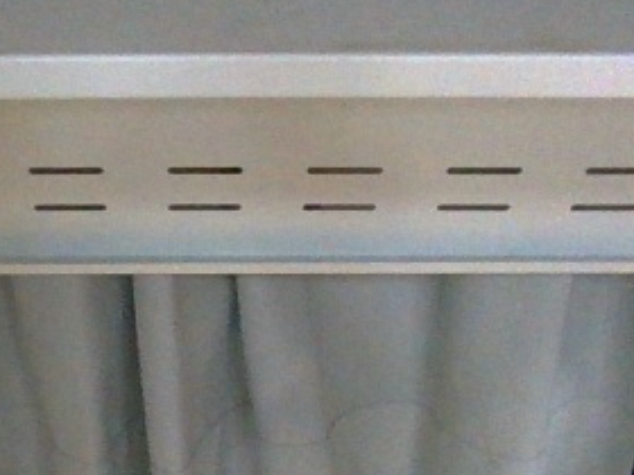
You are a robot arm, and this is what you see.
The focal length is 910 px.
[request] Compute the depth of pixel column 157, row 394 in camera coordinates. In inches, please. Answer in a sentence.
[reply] The estimated depth of pixel column 157, row 394 from the camera is 27.1 in.
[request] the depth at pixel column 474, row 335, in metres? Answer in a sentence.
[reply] Pixel column 474, row 335 has a depth from the camera of 0.736 m.
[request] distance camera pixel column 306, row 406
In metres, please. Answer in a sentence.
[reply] Relative to the camera, pixel column 306, row 406 sits at a depth of 0.755 m.
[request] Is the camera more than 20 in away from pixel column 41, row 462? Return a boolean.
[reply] True
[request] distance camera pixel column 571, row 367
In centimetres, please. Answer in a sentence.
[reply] From where the picture was taken, pixel column 571, row 367 is about 78.0 cm away.
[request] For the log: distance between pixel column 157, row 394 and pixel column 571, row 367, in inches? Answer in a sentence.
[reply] Measured point to point, pixel column 157, row 394 and pixel column 571, row 367 are 13.4 in apart.
